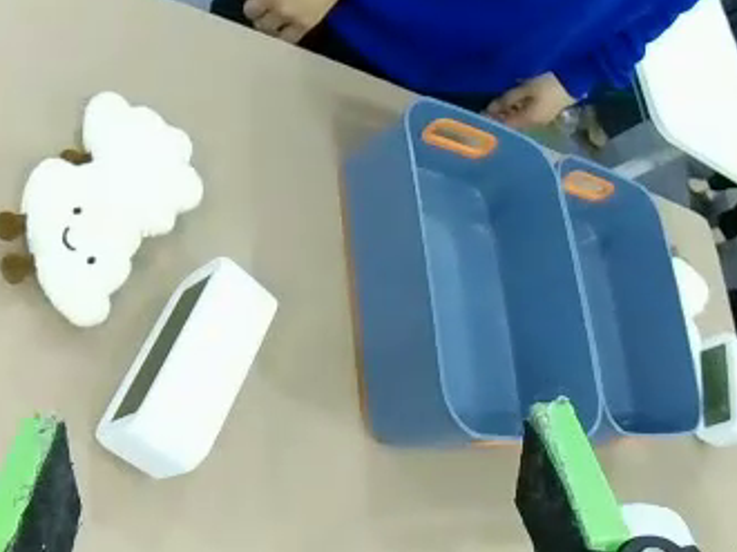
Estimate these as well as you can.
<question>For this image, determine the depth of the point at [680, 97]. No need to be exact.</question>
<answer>1313 millimetres.</answer>
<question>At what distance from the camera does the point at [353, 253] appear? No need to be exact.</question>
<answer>665 millimetres.</answer>
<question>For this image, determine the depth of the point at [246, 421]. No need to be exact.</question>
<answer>560 millimetres.</answer>
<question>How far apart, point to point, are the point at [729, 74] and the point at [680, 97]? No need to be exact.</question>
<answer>355 millimetres.</answer>
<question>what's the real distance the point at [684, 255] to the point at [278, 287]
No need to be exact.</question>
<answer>722 millimetres.</answer>
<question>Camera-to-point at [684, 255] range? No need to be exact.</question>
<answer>1109 millimetres.</answer>
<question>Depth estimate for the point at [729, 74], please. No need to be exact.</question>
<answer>1564 millimetres.</answer>
